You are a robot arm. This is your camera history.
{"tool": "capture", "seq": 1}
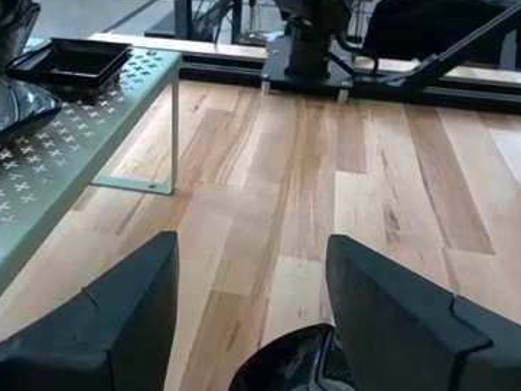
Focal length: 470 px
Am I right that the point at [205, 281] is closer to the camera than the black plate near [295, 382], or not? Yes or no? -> No
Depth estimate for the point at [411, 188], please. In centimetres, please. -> ~48.7cm
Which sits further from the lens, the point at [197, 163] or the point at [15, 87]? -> The point at [197, 163]
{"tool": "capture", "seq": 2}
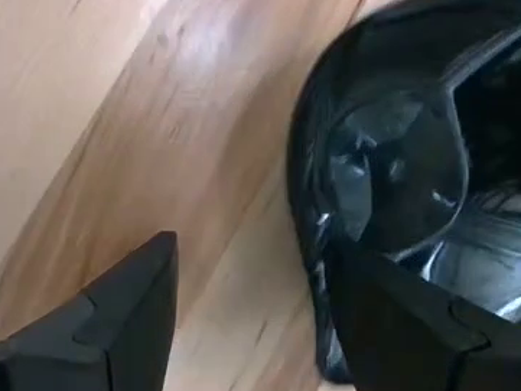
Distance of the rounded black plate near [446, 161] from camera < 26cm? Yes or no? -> Yes
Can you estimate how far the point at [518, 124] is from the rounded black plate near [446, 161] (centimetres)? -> ~2.9cm
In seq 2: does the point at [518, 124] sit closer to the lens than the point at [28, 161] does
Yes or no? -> No
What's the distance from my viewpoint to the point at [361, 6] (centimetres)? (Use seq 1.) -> ~151.1cm
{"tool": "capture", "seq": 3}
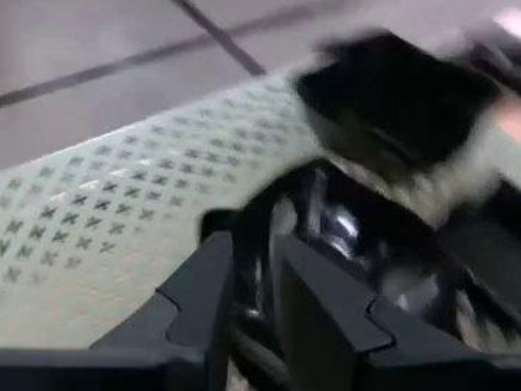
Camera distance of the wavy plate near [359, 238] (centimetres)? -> ~19.4cm
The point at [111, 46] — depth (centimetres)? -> ~195.3cm
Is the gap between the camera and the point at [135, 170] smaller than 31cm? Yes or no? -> Yes
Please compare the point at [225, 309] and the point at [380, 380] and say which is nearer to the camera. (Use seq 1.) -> The point at [380, 380]
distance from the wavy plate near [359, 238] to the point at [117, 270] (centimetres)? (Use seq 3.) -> ~10.3cm
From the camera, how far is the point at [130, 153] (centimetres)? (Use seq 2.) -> ~10.3cm
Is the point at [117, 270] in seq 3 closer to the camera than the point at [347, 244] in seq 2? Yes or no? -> No
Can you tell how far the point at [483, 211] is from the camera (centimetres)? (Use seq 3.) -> ~22.8cm
